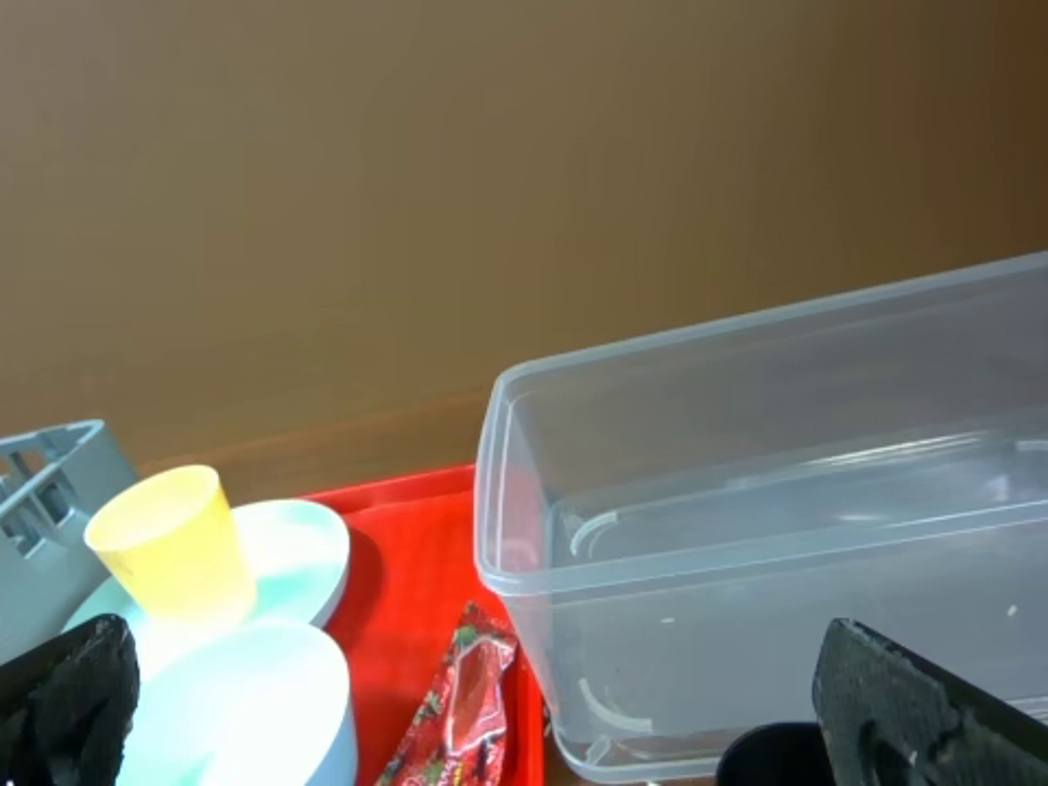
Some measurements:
[INFO] Distance (the cup at pixel x=160, y=536, the red tray at pixel x=411, y=577): 14.1 cm
[INFO] the cup at pixel x=160, y=536_width: 6.6 cm
[INFO] closer one (the red tray at pixel x=411, y=577, the cup at pixel x=160, y=536): the cup
